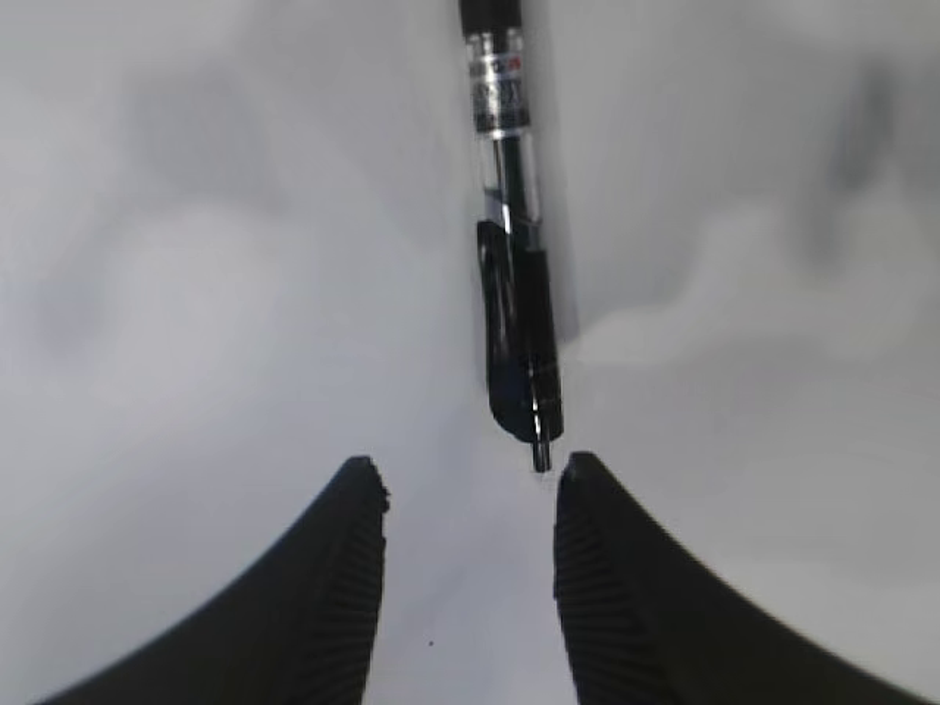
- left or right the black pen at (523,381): Right
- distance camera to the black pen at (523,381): 15.3 cm
